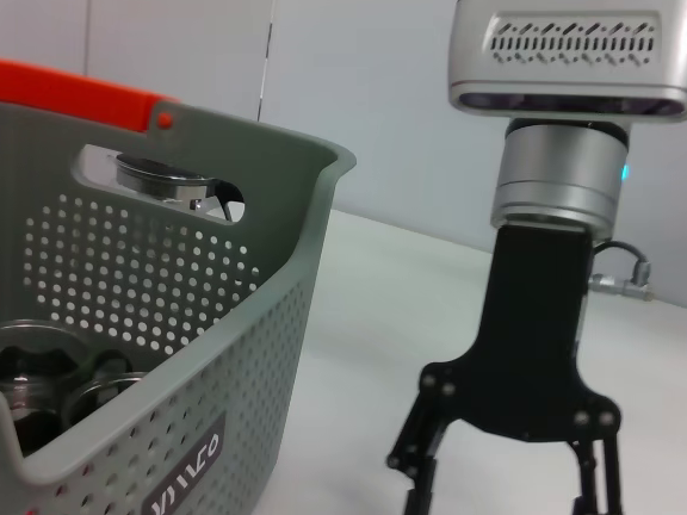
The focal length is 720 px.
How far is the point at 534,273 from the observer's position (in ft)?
1.01

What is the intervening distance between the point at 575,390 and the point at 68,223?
12.41 inches

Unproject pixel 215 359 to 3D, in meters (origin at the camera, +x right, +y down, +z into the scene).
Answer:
(-0.045, 0.036, 0.253)

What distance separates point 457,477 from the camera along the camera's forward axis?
0.45 metres

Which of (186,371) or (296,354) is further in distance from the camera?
(296,354)

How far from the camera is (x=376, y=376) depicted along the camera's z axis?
55.6 centimetres

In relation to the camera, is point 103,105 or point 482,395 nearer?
point 482,395

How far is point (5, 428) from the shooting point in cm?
14.5

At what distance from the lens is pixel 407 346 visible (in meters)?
0.61

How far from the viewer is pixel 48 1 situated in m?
0.53

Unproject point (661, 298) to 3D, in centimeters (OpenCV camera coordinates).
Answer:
(37.4, 4.9, 86.0)

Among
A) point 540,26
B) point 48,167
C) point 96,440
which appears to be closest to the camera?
point 96,440

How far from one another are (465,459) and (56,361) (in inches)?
10.32

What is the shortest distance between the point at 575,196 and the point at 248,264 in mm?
199

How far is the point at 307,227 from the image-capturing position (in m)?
0.33

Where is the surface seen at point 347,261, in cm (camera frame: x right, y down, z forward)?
(0.4, 0.4, 77.6)

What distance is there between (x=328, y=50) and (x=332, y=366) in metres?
0.48

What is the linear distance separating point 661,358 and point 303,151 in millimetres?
465

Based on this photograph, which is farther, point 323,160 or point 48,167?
point 48,167

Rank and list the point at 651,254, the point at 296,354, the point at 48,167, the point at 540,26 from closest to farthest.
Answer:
the point at 540,26 → the point at 296,354 → the point at 48,167 → the point at 651,254

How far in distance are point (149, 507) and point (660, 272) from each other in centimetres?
75.5

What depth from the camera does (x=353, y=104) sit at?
90.9 cm

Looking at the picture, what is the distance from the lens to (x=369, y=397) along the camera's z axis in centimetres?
52.4
